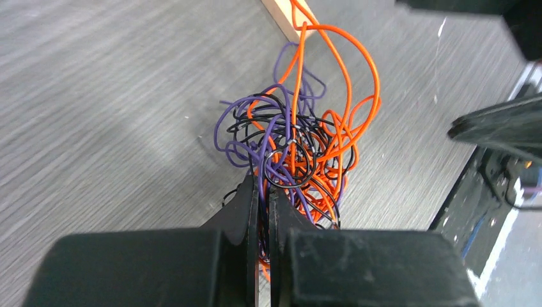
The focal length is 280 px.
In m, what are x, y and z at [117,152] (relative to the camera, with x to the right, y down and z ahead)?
(-0.092, -0.001, 0.166)

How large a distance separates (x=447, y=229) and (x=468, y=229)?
0.044 m

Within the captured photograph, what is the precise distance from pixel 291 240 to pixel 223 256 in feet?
0.038

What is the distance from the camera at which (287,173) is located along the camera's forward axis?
5.46 inches

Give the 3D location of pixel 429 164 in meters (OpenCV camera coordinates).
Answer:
(0.178, 0.012, 0.307)

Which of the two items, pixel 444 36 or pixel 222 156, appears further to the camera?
pixel 444 36

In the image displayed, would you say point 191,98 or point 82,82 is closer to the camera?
point 82,82

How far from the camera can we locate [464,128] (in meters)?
0.111

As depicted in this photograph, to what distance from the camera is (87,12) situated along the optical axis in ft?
0.527

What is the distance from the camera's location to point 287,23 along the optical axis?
0.699 feet

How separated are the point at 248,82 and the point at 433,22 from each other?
0.838ft

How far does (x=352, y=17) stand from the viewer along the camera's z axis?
10.23 inches

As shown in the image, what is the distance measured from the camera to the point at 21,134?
5.71 inches

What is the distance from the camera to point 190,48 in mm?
188

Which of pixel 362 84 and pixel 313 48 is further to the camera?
pixel 362 84

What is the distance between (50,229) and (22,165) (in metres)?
0.037

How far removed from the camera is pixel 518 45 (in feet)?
0.525
